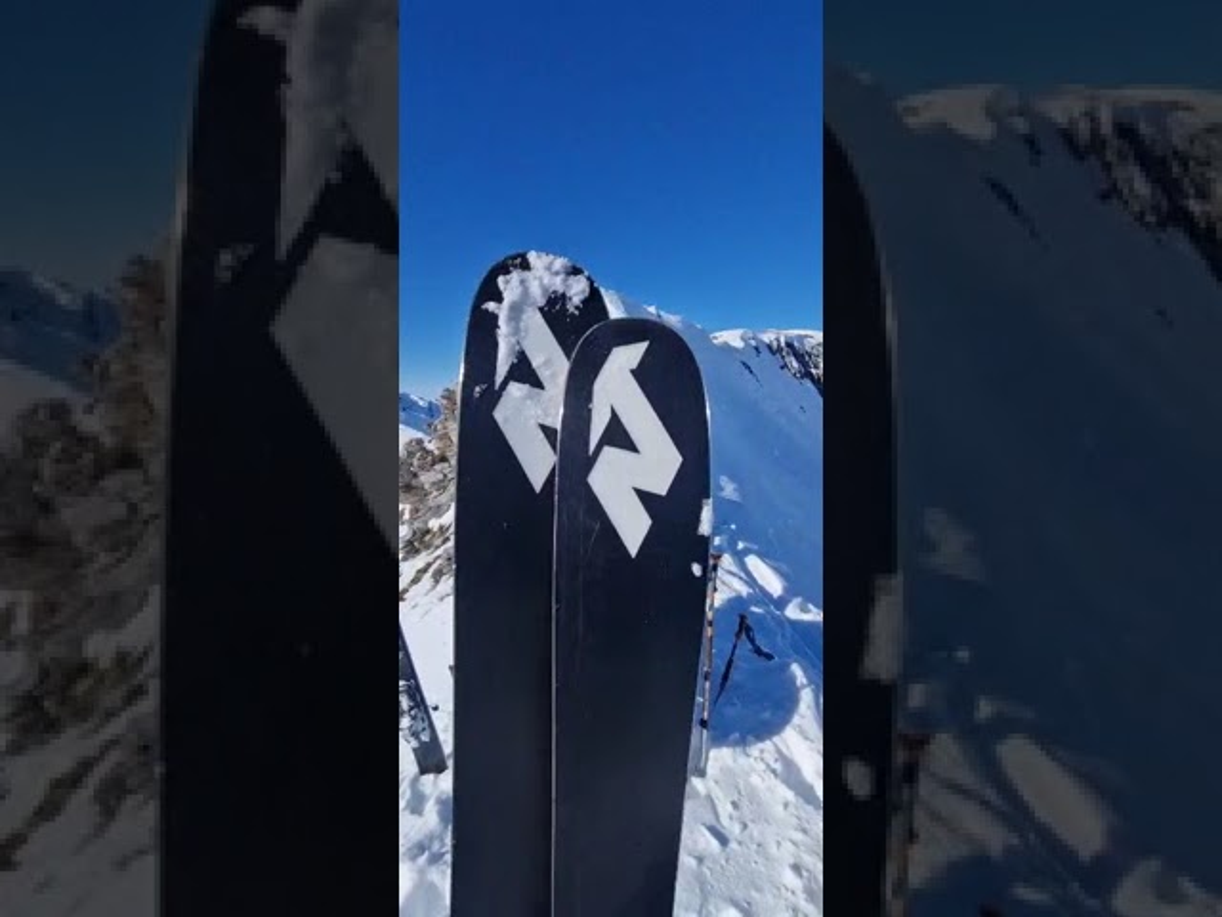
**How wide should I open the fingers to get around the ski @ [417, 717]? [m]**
I'd say 0.098 m.

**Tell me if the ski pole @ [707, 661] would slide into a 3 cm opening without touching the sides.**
Yes.

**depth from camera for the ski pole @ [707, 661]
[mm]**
2586 mm, roughly.

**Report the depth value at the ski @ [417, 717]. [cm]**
Roughly 257.4 cm from the viewpoint.

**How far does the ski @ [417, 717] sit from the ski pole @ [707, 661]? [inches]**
About 36.3 in.

